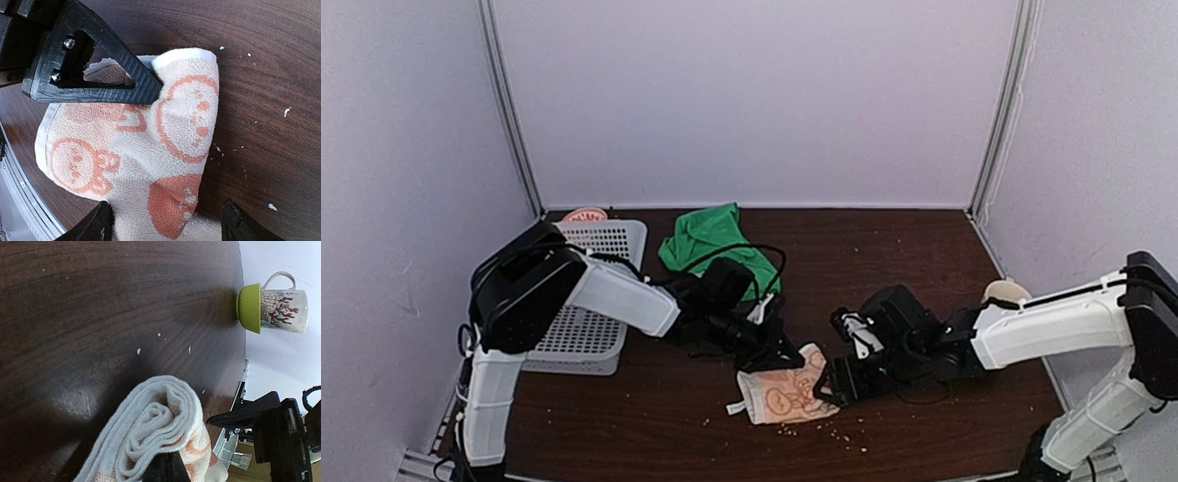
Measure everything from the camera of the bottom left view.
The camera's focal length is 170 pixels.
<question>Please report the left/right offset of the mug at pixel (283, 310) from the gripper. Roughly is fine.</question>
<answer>22 centimeters to the right</answer>
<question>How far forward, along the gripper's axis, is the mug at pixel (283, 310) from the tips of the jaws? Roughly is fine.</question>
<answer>21 centimeters</answer>
